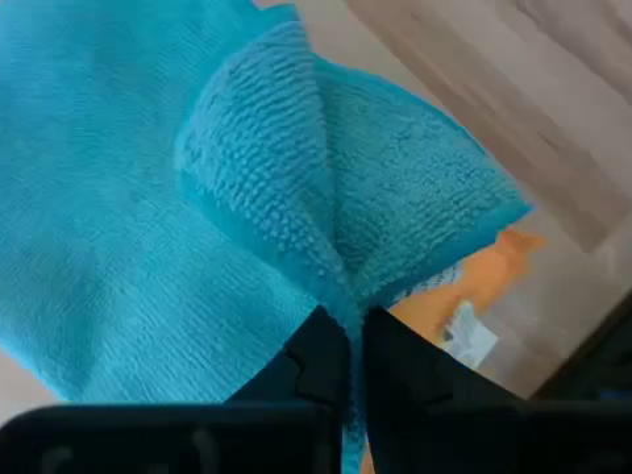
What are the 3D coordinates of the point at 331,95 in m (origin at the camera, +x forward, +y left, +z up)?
(0.115, -0.004, 0.038)

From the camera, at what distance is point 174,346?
0.125 metres

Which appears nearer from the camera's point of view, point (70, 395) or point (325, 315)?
point (325, 315)

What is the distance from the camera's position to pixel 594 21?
207 millimetres

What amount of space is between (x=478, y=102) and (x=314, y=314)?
0.513 feet

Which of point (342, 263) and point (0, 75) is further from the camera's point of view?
point (0, 75)

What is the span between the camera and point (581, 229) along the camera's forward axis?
21.4cm

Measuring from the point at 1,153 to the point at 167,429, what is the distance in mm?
144

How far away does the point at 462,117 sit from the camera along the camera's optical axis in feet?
0.666

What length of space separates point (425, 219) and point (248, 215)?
41 mm

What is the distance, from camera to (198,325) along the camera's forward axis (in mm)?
125

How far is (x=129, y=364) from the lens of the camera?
128mm

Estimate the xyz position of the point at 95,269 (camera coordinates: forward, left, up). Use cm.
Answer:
(13.6, 7.1, -1.0)

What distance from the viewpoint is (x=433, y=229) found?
3.86 inches

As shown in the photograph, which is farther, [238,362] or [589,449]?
[238,362]

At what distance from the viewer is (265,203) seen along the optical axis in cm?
9.6

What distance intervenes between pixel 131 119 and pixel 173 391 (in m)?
0.088
